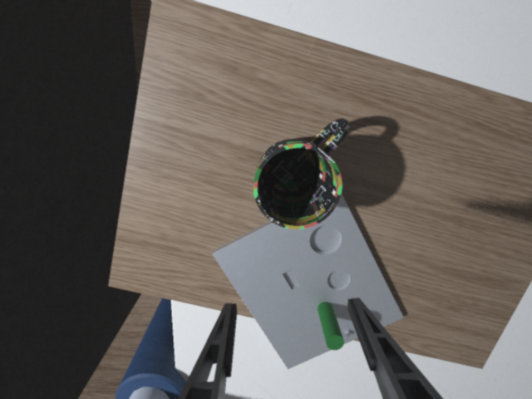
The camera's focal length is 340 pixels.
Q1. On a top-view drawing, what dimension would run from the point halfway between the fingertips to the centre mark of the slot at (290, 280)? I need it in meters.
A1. approximately 0.12 metres

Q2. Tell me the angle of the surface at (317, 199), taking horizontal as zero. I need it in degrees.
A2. approximately 86 degrees

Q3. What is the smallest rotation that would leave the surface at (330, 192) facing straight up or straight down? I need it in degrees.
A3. approximately 88 degrees

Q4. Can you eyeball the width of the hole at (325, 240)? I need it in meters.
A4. approximately 0.04 metres

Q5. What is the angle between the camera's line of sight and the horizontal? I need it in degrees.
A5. approximately 73 degrees

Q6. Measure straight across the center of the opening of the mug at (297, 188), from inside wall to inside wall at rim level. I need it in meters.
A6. approximately 0.07 metres

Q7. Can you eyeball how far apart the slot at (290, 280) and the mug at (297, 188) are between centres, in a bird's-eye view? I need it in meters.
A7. approximately 0.13 metres

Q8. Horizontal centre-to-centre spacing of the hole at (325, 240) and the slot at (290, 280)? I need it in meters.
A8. approximately 0.06 metres

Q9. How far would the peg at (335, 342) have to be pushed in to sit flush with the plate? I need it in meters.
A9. approximately 0.06 metres

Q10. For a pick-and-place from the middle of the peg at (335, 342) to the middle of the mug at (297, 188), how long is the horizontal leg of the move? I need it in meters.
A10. approximately 0.18 metres

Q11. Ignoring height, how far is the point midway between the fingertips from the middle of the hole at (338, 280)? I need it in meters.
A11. approximately 0.14 metres

